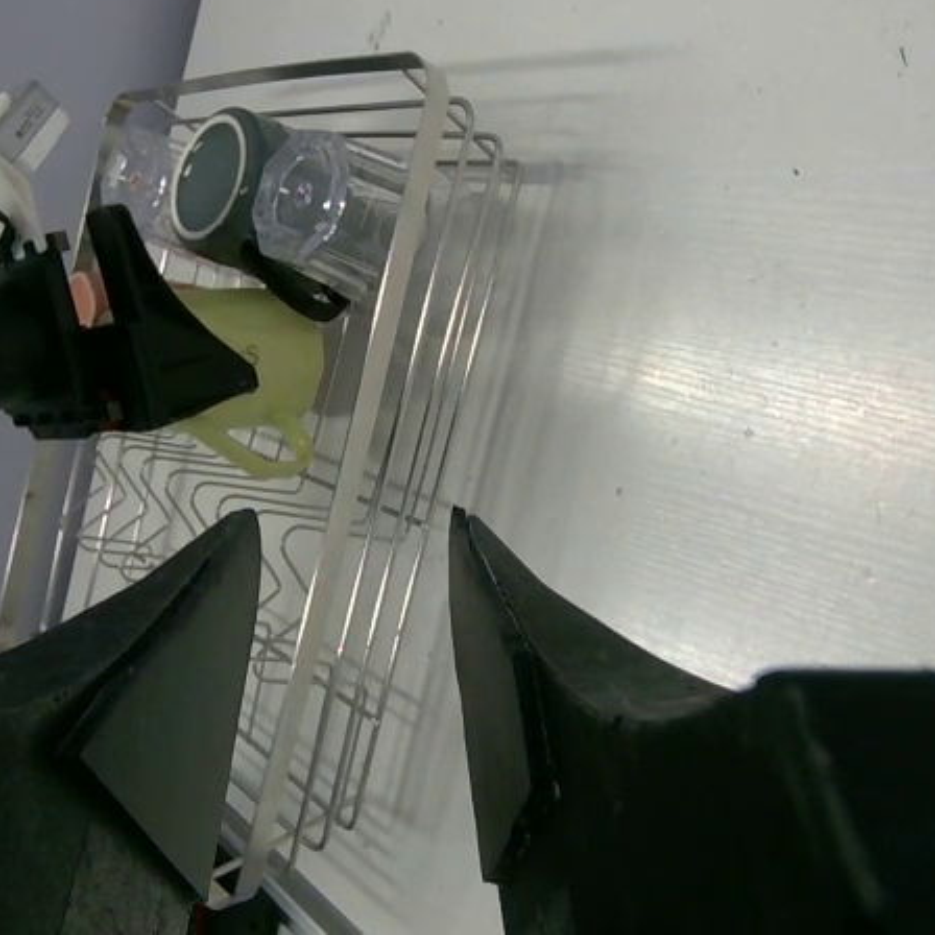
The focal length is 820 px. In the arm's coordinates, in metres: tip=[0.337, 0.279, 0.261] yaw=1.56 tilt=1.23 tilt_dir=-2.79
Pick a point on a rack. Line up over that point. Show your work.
Rack: pixel (395, 435)
Spot straight below the gripper: (813, 570)
Error right in the picture ≈ -0.219 m
Error up in the picture ≈ 0.083 m
Picture right, in the arm's axes = (cos(yaw), sin(yaw)) = (cos(1.56), sin(1.56)) = (0.011, 1.000)
Picture up, in the arm's axes = (-sin(yaw), cos(yaw)) = (-1.000, 0.011)
Move = error right × picture right + error up × picture up = -0.219 × (0.011, 1.000) + 0.083 × (-1.000, 0.011) = (-0.085, -0.218) m
New position = tip + move = (0.337, 0.279) + (-0.085, -0.218) = (0.252, 0.061) m
Length of the move = √((-0.085)² + (-0.218)²) = 0.234 m
Lined up before the move (within 0.02 m)? 0.234 ≥ 0.02, so no
